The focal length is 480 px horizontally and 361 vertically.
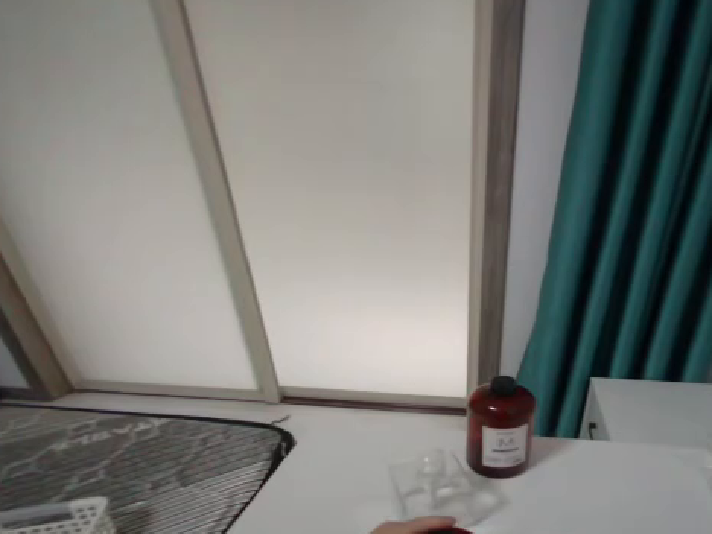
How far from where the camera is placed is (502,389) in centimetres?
46.2

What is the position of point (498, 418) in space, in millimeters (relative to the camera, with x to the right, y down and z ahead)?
(146, 208, 455)

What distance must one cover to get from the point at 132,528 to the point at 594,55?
1325mm

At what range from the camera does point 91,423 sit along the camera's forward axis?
1.041 metres

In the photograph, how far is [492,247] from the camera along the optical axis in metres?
1.273

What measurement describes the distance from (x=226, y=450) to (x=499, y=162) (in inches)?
40.06

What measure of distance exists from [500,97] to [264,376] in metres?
1.538

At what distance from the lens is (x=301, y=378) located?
2.023 m

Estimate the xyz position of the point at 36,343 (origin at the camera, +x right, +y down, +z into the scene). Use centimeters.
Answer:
(-129.0, 44.4, 230.2)

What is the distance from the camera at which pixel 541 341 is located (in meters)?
1.225

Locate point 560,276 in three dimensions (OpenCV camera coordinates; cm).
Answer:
(51.1, 2.6, 112.5)

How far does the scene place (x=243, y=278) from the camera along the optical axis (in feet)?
5.827

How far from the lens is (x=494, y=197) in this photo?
1220 mm

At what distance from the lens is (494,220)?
1.246m

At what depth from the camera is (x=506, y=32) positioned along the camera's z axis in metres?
1.071

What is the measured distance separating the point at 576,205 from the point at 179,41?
1128 millimetres

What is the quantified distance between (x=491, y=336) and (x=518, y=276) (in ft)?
0.931
